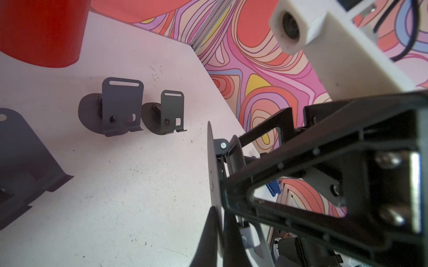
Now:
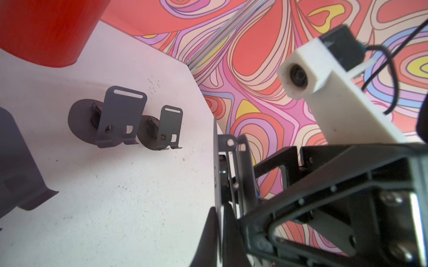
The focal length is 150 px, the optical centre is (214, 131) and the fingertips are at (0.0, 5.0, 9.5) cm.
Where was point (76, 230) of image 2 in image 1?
[97, 207]
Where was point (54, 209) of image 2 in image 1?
[77, 190]
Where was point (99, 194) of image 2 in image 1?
[114, 177]
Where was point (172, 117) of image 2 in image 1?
[173, 101]
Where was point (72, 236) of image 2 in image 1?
[95, 211]
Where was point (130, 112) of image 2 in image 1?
[130, 101]
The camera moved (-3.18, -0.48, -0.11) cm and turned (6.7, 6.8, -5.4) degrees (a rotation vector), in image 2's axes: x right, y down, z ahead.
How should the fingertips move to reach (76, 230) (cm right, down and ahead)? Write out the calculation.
Same point in image 1: (97, 207)
Lens distortion: small
Corrected for the turn = (97, 207) rotated by (-6.7, -6.8, 5.4) degrees = (46, 227)
Disparity in x = 46 − 76 = -30 px
Pixels from centre = 46 − 214 = -168 px
Depth = (focal length × move right − pixels from centre × move ahead) ÷ disparity = (150 × (-3.18) − (-168) × (-0.11)) ÷ (-30) = (-477 − 18.48) ÷ (-30) = -495.48 ÷ (-30) = 16.5 cm
Right of the camera ≈ -15.3 cm
Down from the camera ≈ 10.3 cm
Offset = (right, down, depth) − fingertips = (-15.3, 10.3, 16.5) − (0.0, 5.0, 9.5) = (-15.3, 5.3, 7.0) cm
Between the fingers? no
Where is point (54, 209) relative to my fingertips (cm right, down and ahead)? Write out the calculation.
Same point in image 1: (77, 190)
Lens distortion: small
Corrected for the turn = (77, 190) rotated by (-6.7, -6.8, 5.4) degrees = (24, 204)
Disparity in x = 24 − 54 = -30 px
Pixels from centre = 24 − 214 = -190 px
Depth = (focal length × move right − pixels from centre × move ahead) ÷ disparity = (150 × (-3.18) − (-190) × (-0.11)) ÷ (-30) = (-477 − 20.9) ÷ (-30) = -497.9 ÷ (-30) = 16.6 cm
Right of the camera ≈ -17.8 cm
Down from the camera ≈ 8.2 cm
Offset = (right, down, depth) − fingertips = (-17.8, 8.2, 16.6) − (0.0, 5.0, 9.5) = (-17.8, 3.2, 7.1) cm
Between the fingers? no
